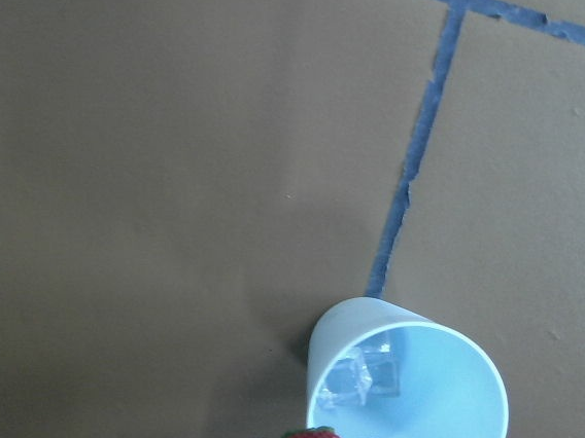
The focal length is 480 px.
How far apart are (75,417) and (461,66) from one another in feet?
0.92

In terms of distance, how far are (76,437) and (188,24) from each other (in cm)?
22.8

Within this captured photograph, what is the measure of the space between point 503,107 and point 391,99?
0.201 ft

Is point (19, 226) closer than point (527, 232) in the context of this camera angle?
Yes

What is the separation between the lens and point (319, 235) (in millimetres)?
259

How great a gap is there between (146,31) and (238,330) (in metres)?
0.17

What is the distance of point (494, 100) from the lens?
26.1cm

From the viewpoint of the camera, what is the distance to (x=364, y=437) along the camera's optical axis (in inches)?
9.04

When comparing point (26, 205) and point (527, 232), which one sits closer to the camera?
point (26, 205)

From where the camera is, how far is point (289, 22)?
0.25m

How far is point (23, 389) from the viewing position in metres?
0.25

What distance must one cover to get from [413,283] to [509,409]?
9.2 cm

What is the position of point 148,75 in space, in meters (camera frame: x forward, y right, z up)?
(0.246, -0.074, 0.075)

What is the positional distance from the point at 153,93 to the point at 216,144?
42 mm

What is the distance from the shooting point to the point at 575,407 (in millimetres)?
277

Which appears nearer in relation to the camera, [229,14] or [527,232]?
[229,14]

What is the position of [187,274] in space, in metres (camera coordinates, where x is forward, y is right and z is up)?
(0.255, -0.056, -0.029)

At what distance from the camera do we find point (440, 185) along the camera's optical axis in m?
0.26

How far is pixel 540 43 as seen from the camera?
260 millimetres

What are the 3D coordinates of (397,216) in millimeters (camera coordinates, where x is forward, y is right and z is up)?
(261, 57, 1)

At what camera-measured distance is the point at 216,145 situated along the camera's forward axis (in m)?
0.25
